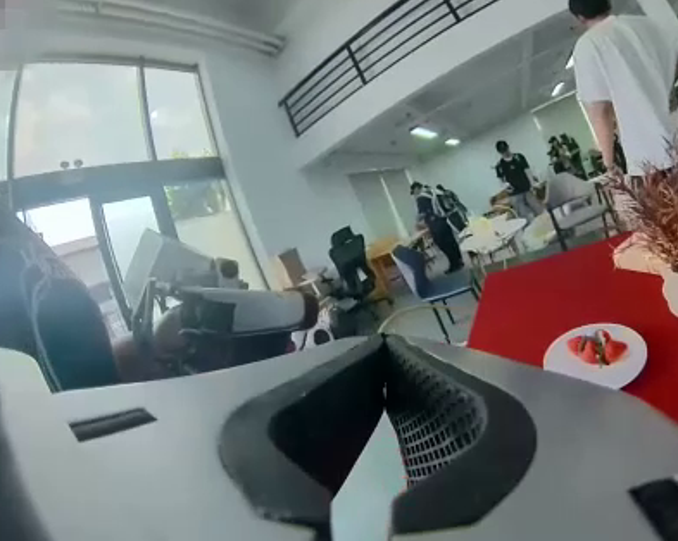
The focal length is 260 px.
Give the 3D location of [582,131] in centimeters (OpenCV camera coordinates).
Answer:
(552.1, -295.4, 377.5)

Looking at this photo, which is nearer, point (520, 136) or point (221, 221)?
point (221, 221)

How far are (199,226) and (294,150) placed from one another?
1.960m

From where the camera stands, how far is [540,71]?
2.734 m

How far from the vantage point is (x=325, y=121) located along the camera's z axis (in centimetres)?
353.7

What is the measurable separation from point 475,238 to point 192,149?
3748 mm

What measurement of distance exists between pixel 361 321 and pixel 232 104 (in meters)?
3.618

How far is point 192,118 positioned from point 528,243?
5.070m

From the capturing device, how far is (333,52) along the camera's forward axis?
10.090ft

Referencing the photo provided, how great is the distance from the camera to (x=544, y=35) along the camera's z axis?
1.889 metres

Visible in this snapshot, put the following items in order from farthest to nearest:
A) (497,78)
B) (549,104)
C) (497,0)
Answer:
(549,104), (497,78), (497,0)

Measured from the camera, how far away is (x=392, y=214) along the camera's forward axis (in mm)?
5945

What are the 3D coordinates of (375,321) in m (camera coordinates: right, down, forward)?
(0.410, 0.599, 3.062)

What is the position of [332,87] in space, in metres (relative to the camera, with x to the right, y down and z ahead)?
(-0.202, -2.791, 3.401)

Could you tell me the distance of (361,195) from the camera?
5.227 metres

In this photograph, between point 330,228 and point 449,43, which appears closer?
point 449,43

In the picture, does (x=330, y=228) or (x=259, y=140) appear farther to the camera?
(x=330, y=228)

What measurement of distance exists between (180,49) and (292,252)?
136.79 inches

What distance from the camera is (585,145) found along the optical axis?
3858 mm

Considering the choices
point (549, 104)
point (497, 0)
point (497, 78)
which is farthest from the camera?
point (549, 104)

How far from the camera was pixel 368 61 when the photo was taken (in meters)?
2.883

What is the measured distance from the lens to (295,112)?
3.974 m

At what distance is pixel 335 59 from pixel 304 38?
854 mm
